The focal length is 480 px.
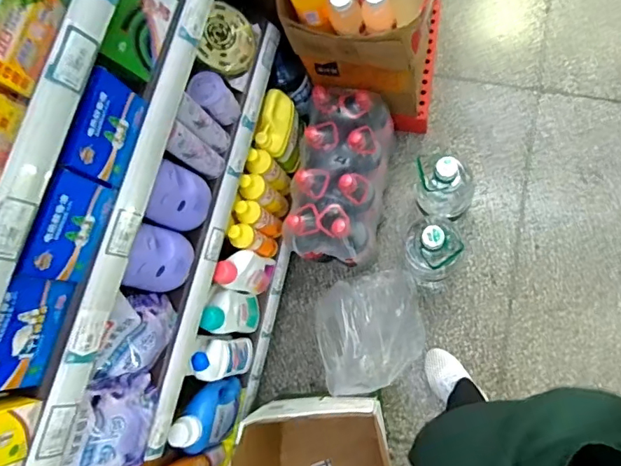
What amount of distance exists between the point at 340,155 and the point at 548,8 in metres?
0.916

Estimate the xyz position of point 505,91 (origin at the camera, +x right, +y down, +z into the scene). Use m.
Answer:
(0.601, -0.437, 1.367)

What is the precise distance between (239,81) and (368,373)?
2.267 feet

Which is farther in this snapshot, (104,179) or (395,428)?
(395,428)

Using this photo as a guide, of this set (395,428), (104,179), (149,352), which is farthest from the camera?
(395,428)

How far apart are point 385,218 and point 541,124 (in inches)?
21.78

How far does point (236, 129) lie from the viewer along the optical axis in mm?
1022

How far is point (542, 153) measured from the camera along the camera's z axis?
4.276 ft

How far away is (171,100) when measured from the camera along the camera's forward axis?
77.5cm

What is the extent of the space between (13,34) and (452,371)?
1119 mm

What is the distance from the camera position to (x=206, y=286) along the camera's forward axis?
1.001m

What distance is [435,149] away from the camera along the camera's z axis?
1372 mm

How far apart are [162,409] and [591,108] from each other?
1341 millimetres

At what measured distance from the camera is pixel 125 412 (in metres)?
0.870

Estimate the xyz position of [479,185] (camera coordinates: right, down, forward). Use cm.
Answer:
(49.5, -13.9, 131.7)

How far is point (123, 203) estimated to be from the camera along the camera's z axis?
0.730 meters

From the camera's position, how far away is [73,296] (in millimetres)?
702

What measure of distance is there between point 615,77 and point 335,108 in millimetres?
902

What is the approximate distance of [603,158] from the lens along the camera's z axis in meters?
1.257

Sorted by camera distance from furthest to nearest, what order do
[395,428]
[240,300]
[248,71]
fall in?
[395,428], [240,300], [248,71]

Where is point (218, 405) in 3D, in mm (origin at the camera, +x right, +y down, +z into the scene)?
(-189, 379, 1132)

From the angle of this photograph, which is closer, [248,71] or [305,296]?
[248,71]
